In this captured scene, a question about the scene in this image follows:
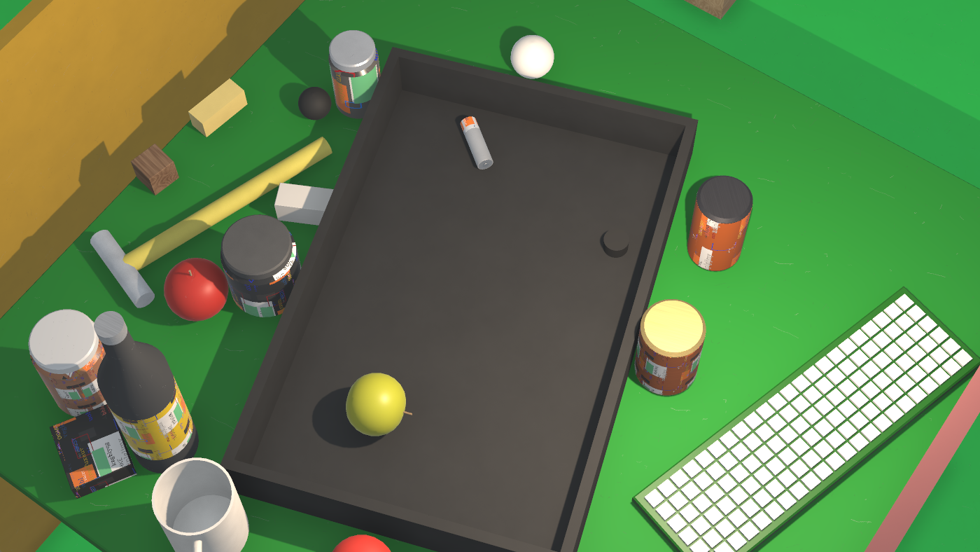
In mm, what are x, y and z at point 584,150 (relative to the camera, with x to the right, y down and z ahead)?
(121, -161, 2050)

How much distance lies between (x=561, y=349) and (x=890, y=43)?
4.572ft

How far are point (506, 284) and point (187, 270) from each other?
1.257ft

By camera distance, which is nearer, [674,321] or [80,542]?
[674,321]

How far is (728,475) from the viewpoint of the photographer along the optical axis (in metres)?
1.817

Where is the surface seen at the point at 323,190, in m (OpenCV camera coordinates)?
(-0.206, -0.106, 1.984)

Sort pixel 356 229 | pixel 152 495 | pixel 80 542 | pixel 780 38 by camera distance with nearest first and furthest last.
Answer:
pixel 152 495 → pixel 356 229 → pixel 80 542 → pixel 780 38

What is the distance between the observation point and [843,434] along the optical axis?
183.9 centimetres

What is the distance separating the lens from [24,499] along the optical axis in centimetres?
243.0

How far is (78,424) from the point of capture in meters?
1.844

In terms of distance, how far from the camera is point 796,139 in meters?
2.057

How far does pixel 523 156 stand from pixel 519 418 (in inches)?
14.36

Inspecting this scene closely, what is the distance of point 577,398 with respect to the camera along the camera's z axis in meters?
1.881

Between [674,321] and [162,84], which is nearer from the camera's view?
[674,321]

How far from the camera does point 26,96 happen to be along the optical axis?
1.908 m

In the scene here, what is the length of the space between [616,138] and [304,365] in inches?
19.54

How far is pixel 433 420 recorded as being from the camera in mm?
1870
